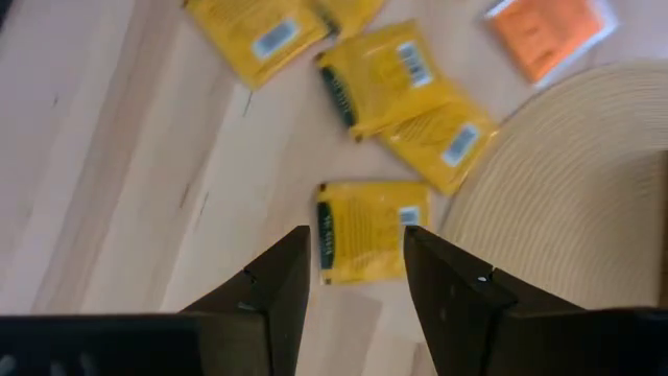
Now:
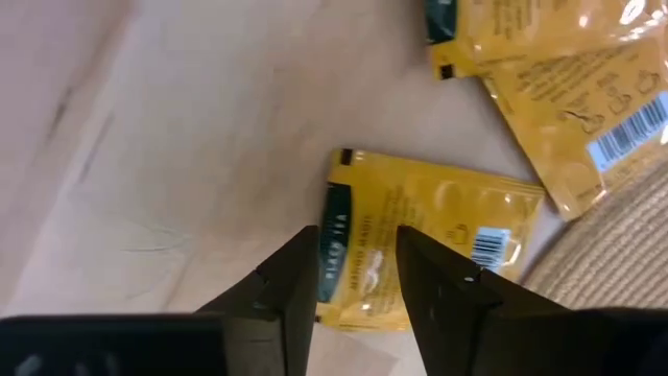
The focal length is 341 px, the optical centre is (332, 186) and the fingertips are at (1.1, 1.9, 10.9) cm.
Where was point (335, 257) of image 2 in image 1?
[329, 240]
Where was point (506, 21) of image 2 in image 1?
[379, 110]
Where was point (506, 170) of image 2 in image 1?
[406, 177]
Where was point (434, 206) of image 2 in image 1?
[374, 203]
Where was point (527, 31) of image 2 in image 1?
[390, 112]
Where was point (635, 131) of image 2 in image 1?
[462, 143]
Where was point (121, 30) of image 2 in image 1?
[211, 154]
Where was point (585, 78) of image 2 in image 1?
[427, 125]
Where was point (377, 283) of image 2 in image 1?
[356, 251]
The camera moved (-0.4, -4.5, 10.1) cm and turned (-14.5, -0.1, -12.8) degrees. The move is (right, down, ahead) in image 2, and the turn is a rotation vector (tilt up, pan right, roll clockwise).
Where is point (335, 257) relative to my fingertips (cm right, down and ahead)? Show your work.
Match in image 1: (329, 240)
Lens distortion: small
Corrected for the turn = (329, 240) rotated by (14.5, 0.1, 12.8) degrees = (327, 152)
Parallax in y = 152 − 257 = -105 px
Pixels from centre = 152 − 186 = -34 px
Depth = (focal length × move down − pixels from centre × move ahead) / parallax = (341 × (-4.5) − (-34) × 10.1) / (-105) = (-1534.5 − (-343.4)) / (-105) = -1191.1 / (-105) = 11.3 cm
Right of the camera = (x − centre x) × depth / focal length = (335 − 332) × 11.3 / 341 = 0.1 cm
Down from the camera = (y − centre y) × depth / focal length = (257 − 186) × 11.3 / 341 = 2.4 cm
From the fingertips = (right, down, depth) − fingertips = (0.1, 2.4, 11.3) − (1.1, 1.9, 10.9) = (-1.0, 0.5, 0.4) cm
Between the fingers? yes
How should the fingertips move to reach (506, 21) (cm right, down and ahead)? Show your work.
Match in image 1: (379, 110)
Lens distortion: small
Corrected for the turn = (379, 110) rotated by (14.5, 0.1, 12.8) degrees = (411, 27)
Parallax in x = 411 − 506 = -95 px
Pixels from centre = 411 − 332 = 79 px
Depth = (focal length × move right − pixels from centre × move ahead) / parallax = (341 × (-0.4) − 79 × 10.1) / (-95) = (-136.4 − 797.9) / (-95) = -934.3 / (-95) = 9.8 cm
Right of the camera = (x − centre x) × depth / focal length = (506 − 332) × 9.8 / 341 = 5.0 cm
Down from the camera = (y − centre y) × depth / focal length = (21 − 186) × 9.8 / 341 = -4.7 cm
From the fingertips = (right, down, depth) − fingertips = (5.0, -4.7, 9.8) − (1.1, 1.9, 10.9) = (3.9, -6.6, -1.1) cm
Between the fingers? no
